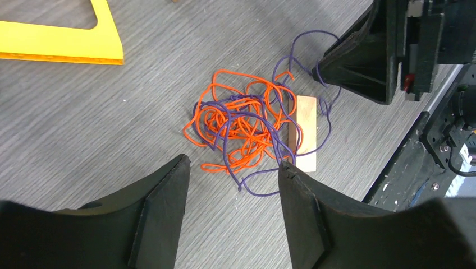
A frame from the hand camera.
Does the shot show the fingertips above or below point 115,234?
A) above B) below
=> A
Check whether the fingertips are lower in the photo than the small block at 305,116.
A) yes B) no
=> A
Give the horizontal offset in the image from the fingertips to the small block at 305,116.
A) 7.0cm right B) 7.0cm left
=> A
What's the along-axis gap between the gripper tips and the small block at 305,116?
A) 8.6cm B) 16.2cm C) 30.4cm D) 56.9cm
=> A
